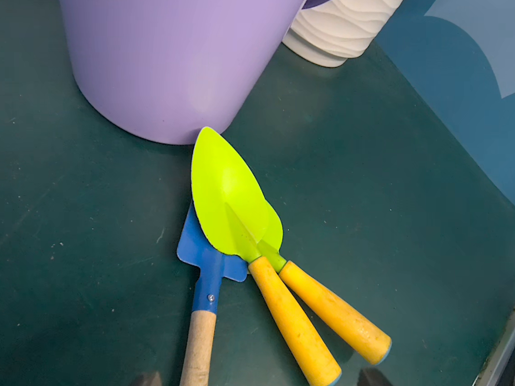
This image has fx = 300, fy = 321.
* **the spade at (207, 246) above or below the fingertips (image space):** Above.
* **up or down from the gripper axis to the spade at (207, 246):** Down.
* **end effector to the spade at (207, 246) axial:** 5 in.
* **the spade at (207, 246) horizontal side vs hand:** Left.
